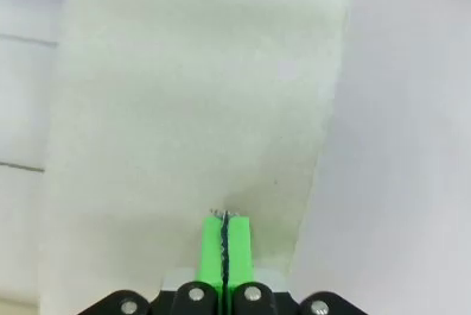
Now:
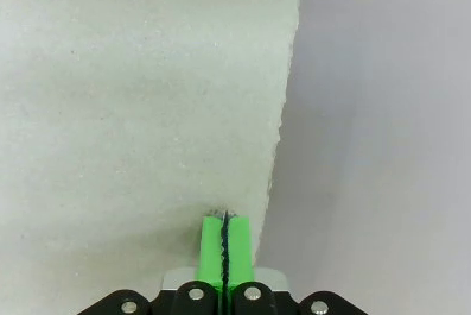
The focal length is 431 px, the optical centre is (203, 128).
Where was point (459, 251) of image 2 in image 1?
[417, 203]
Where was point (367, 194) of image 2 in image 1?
[342, 148]
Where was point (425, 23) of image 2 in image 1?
[388, 19]
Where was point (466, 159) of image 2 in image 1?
[421, 126]
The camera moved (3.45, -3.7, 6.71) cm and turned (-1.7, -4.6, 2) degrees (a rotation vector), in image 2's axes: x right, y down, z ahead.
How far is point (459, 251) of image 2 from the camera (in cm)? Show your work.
In image 1: (417, 203)
Lens distortion: too large to triangulate
Depth: about 25.2 cm
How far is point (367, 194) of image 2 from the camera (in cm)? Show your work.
In image 1: (342, 148)
Lens distortion: too large to triangulate
Depth: about 24.1 cm
